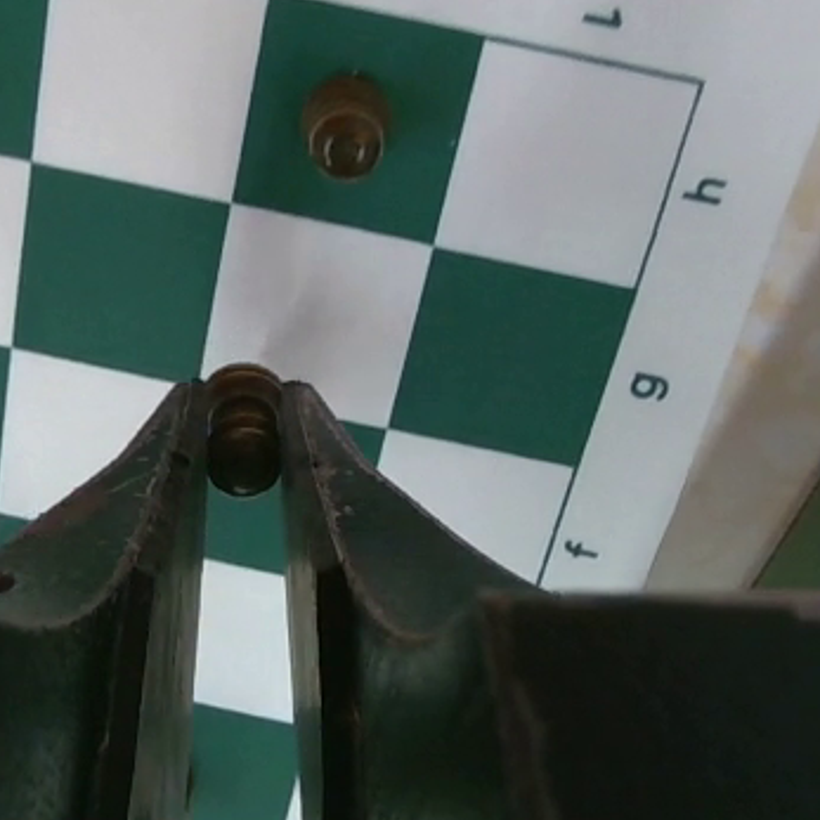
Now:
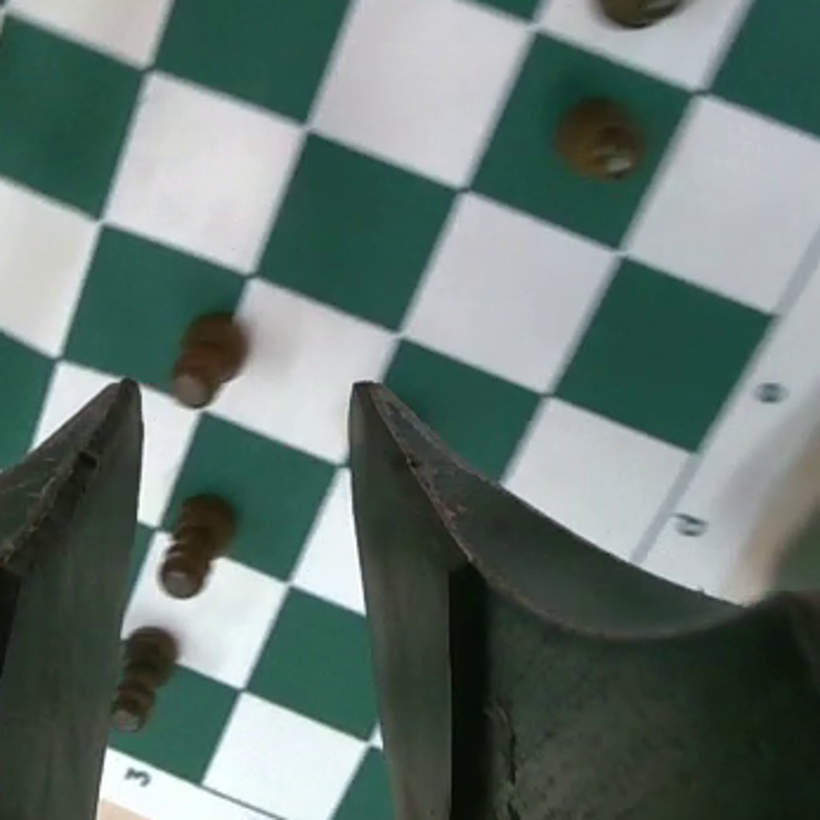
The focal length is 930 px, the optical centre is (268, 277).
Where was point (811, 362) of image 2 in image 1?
hidden
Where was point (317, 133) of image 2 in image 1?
[11, 526]
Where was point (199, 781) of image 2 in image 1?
out of view
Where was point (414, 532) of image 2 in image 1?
on the gripper
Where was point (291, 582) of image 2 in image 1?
out of view
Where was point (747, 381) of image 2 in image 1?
hidden
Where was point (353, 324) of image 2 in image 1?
hidden
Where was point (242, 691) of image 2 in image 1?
out of view
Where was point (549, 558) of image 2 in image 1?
on the gripper
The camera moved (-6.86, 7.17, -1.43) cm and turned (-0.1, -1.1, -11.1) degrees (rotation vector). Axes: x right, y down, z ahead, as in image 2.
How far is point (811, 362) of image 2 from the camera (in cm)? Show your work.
Match in image 1: hidden, so can't triangulate
Estimated depth ≈ 20.2 cm
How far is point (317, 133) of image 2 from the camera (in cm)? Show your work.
Match in image 1: (11, 526)
Lens distortion: small
With the camera's turn undone = (11, 526) rotated by (0.1, 1.1, 11.1) degrees = (-12, 471)
Shift in y = 471 − 133 = 338 px
Pixels from centre = 471 − 277 = 194 px
Depth = (focal length × move down − pixels from centre × move ahead) ÷ shift = (930 × 7.17 − 194 × (-1.43)) ÷ 338 = (6668.1 − (-277.42)) ÷ 338 = 6945.52 ÷ 338 = 20.5 cm
